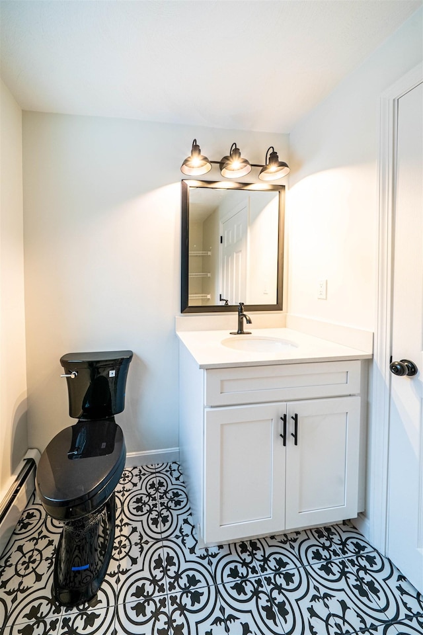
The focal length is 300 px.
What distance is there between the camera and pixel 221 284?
196cm

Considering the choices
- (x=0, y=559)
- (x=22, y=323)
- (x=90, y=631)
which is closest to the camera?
(x=90, y=631)

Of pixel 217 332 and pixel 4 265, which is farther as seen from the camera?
pixel 217 332

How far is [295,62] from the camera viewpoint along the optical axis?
4.50 ft

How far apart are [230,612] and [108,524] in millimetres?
653

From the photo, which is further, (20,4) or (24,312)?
(24,312)

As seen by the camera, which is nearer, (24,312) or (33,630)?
(33,630)

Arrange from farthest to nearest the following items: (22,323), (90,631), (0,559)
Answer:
(22,323) > (0,559) > (90,631)

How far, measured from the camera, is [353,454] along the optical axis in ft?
4.50

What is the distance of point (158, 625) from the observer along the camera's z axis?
104 cm

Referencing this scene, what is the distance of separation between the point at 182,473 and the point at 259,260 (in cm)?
146

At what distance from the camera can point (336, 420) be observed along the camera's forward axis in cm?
135

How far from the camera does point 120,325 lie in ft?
6.14

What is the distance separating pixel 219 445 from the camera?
4.04 ft

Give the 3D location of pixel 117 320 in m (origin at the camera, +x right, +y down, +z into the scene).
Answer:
(-0.58, 0.02, 1.87)

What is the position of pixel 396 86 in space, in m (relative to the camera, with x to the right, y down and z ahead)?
(0.73, -0.91, 1.18)

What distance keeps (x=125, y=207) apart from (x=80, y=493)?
4.95 feet

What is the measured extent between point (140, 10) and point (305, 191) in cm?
116

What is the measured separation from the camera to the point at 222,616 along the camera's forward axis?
1.07 m

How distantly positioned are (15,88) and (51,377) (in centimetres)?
156

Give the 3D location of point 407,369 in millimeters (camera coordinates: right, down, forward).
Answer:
(768, 203, 1174)

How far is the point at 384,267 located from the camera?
49.8 inches

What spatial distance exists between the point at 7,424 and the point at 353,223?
79.5 inches
